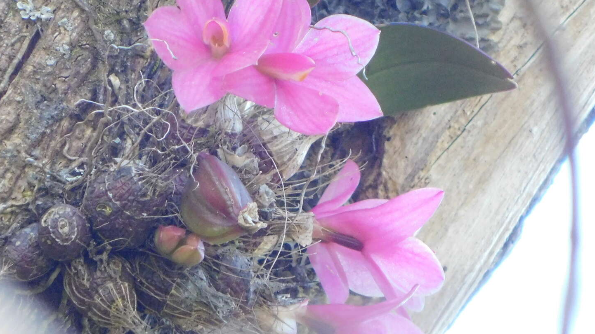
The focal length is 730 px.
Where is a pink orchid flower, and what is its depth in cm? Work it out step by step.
Position in the image: (311, 71)
Edge pixels: (229, 91), (374, 52)
Size in the image = √((374 - 229)² + (91 - 52)²) = 150 px
Actual size ≈ 3.7 cm
Distance from the camera = focal length × actual size / size in the image = 730 × 3.7 / 150 = 18.0 cm
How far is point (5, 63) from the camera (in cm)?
18.5
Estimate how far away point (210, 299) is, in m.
0.20
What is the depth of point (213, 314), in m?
0.20
